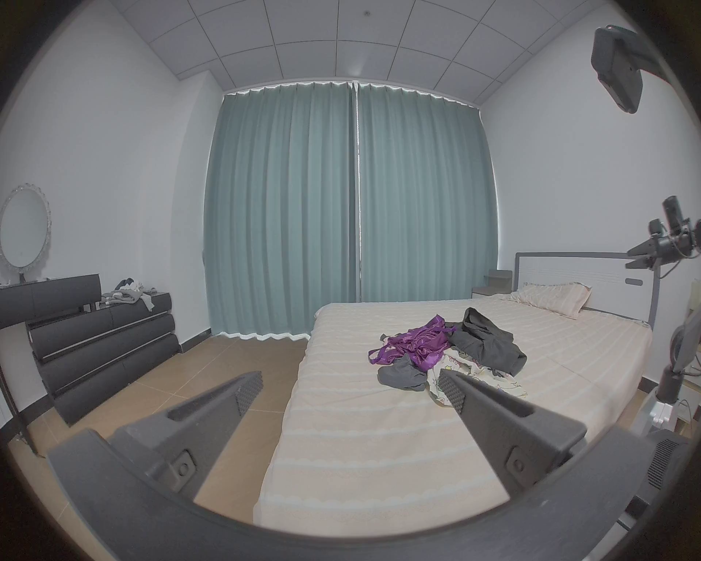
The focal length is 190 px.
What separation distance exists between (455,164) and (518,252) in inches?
46.92

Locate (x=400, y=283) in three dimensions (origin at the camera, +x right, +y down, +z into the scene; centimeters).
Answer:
(51.0, 2.8, 186.1)

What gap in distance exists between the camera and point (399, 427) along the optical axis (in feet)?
1.08

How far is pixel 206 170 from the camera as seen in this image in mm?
1550

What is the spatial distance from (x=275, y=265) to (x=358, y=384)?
5.079ft

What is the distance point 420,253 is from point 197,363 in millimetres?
2263

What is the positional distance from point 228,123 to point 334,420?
108.32 inches

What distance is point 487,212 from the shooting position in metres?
1.86

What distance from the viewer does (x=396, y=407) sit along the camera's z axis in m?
0.40

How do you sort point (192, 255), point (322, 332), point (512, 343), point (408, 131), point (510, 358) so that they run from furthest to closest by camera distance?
point (408, 131), point (192, 255), point (322, 332), point (512, 343), point (510, 358)

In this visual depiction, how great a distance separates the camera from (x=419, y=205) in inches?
70.48

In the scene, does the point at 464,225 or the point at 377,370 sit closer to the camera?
the point at 377,370

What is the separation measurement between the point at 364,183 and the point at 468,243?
4.317 feet

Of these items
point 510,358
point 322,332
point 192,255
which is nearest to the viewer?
point 510,358

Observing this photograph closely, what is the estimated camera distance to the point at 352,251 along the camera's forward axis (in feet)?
5.81

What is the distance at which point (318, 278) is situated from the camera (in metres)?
1.81

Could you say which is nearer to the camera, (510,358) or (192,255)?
(510,358)

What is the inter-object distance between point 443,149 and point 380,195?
0.99 m

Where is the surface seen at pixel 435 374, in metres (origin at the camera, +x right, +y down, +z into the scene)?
(0.236, 0.259, 0.464)

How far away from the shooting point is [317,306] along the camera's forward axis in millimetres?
1844

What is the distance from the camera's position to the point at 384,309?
132.5cm

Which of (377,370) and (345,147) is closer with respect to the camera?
(377,370)

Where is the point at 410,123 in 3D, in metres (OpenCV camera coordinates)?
(0.678, -1.764, 1.687)
